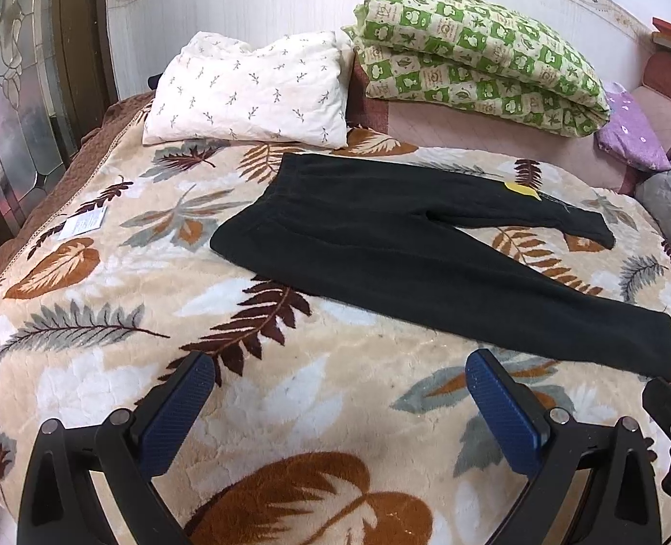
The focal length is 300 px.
> From where this photo was taken, how far away is the white pillow located at 253,90, in inches?
About 16.2 inches.
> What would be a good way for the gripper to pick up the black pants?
Pinch the fabric at the waistband
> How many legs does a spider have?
A spider has eight legs.
> Depth of the leaf-patterned blanket located at 112,336 from the viewer, in inches?
About 7.9 inches.
> Along the viewing direction, how far away is the yellow tag located at 523,190, in inches?
About 15.8 inches.
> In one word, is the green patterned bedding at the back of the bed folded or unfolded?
Folded
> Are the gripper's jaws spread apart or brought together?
Spread apart (open)
> Estimate, in the real 3D scene, the distance from the white label located at 83,222 to the yellow tag located at 523,190. Answer in inches.
About 27.1 inches.
